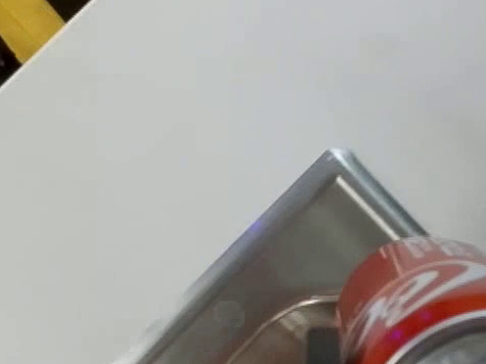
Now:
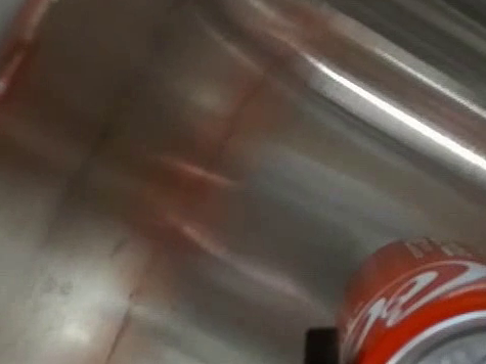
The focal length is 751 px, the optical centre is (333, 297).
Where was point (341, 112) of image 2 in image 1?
out of view
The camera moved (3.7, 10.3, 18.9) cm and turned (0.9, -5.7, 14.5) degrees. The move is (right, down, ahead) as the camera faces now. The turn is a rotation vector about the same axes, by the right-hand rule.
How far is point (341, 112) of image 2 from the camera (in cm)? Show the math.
Same point in image 1: out of view, so can't triangulate
Estimated depth ≈ 22.0 cm
